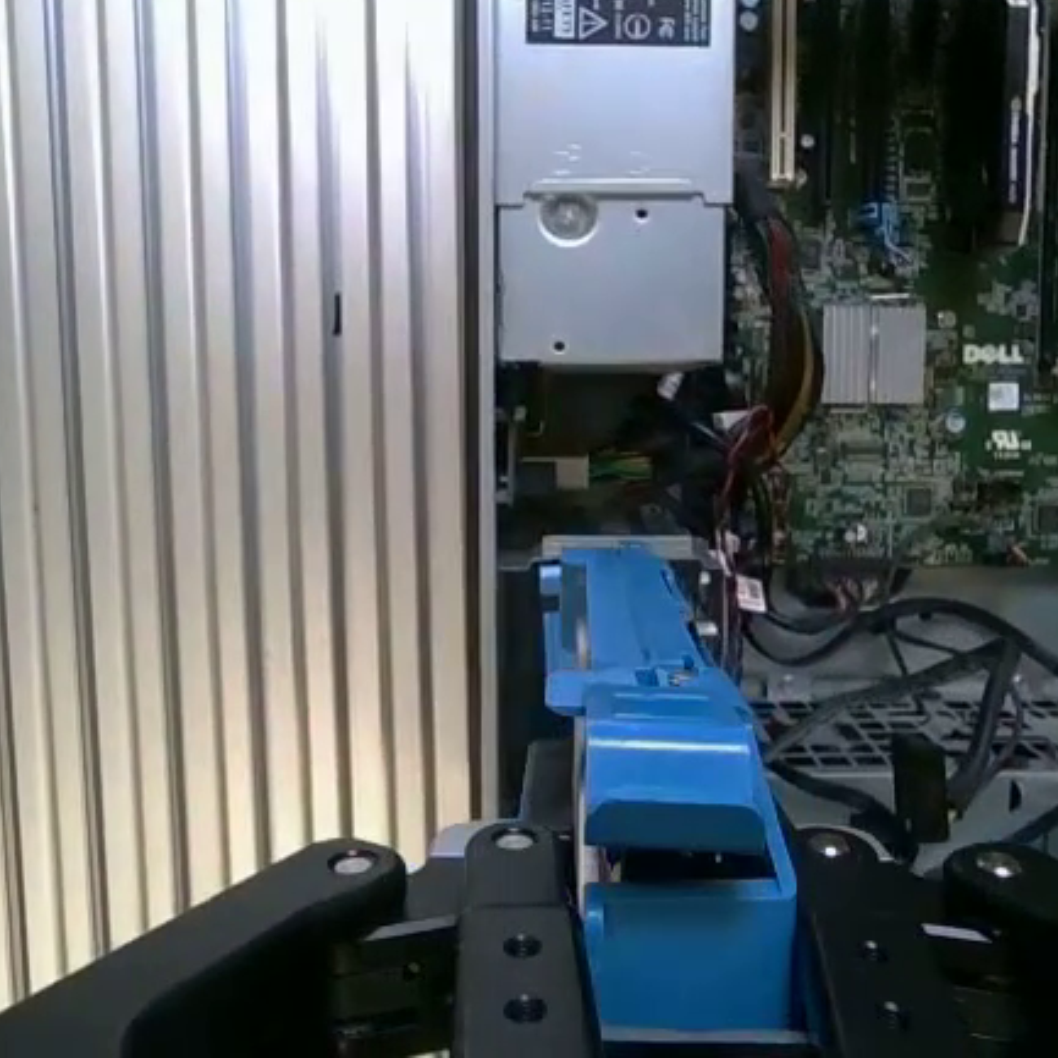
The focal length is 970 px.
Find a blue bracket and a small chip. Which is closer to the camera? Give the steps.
Blue bracket: pixel (690, 954), depth: about 9.9 cm
Small chip: pixel (1005, 397), depth: about 42.6 cm
Depths: 9.9 < 42.6
Closer to the camera: blue bracket
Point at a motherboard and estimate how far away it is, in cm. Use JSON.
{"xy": [1037, 135], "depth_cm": 34.7}
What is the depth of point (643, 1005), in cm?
9.9
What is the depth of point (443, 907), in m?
0.11
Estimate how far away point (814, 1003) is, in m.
0.09
